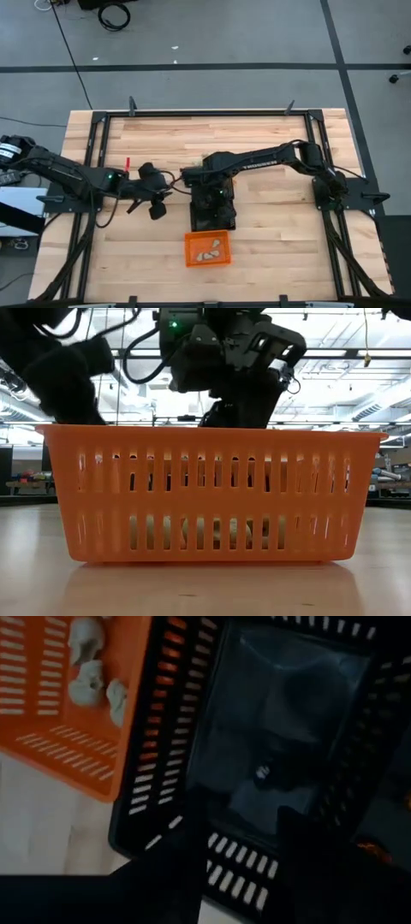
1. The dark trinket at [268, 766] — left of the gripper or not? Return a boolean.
False
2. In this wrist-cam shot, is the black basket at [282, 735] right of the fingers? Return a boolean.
True
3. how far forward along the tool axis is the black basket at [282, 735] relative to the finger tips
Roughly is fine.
Roughly 7 centimetres
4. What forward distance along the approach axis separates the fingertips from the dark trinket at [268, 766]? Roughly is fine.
Roughly 7 centimetres
